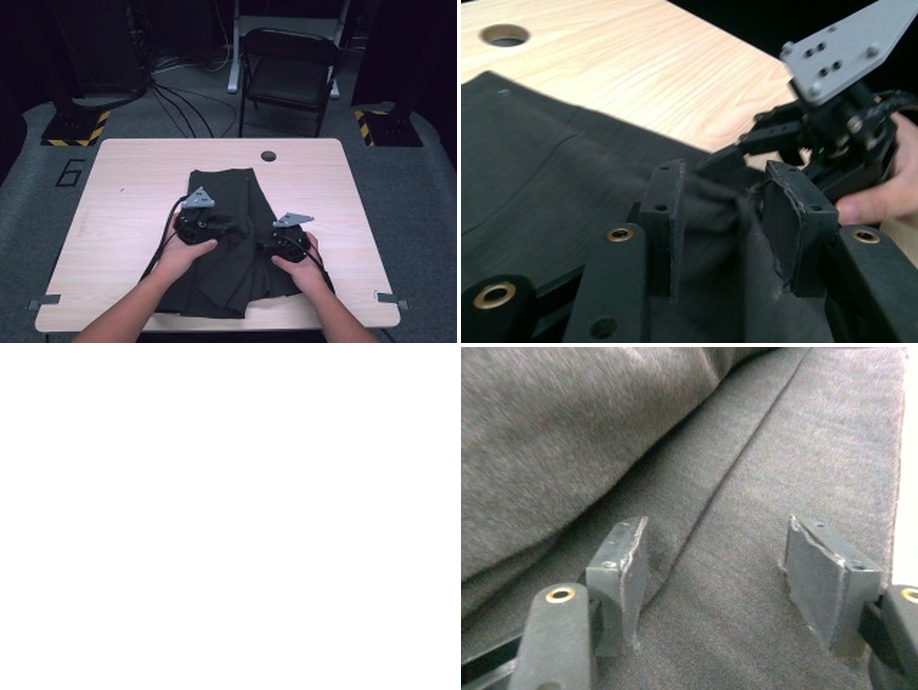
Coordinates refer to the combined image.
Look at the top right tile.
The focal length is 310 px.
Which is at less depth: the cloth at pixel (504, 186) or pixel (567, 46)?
cloth at pixel (504, 186)
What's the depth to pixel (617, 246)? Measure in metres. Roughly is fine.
0.07
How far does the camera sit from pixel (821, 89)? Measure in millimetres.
170
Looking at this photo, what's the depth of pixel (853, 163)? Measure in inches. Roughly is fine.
7
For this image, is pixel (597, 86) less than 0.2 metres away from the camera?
no
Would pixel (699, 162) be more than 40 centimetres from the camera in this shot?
no
